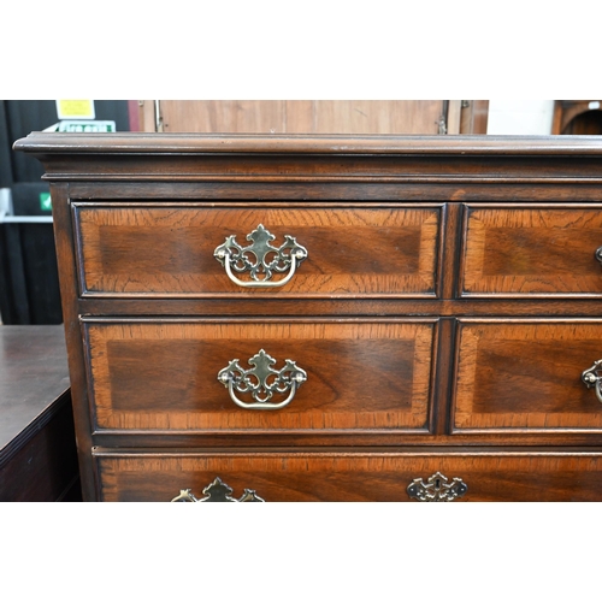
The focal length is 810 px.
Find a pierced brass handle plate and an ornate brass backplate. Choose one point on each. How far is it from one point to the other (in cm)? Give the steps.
Pierced brass handle plate: at (260, 258), depth ≈ 98.2 cm
Ornate brass backplate: at (217, 494), depth ≈ 106.0 cm
Offset across the image ≈ 31.0 cm
Depth offset = 106.0 - 98.2 = 7.8 cm
Distance = sqrt(offset across the image^2 + depth offset^2) = sqrt(31.0^2 + 7.8^2) = 32.0 cm
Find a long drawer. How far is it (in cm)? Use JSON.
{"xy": [253, 249], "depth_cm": 97.8}
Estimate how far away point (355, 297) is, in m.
0.998
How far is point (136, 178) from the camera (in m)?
0.966
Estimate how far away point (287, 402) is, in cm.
102.3
